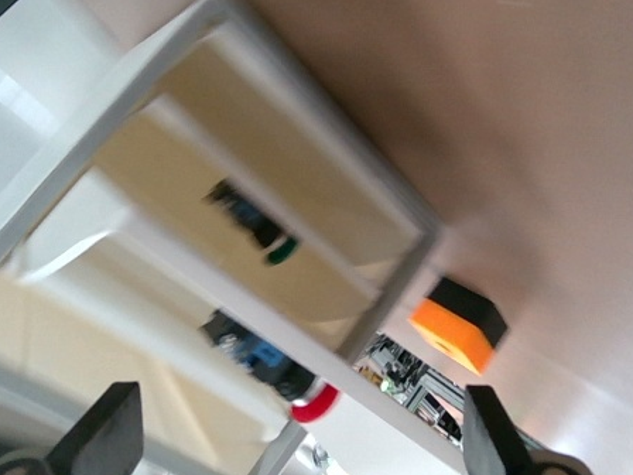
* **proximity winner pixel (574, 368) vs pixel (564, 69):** pixel (564, 69)
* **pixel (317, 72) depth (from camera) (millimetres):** 390
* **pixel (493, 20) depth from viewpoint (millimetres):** 222
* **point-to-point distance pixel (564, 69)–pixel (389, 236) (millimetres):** 292
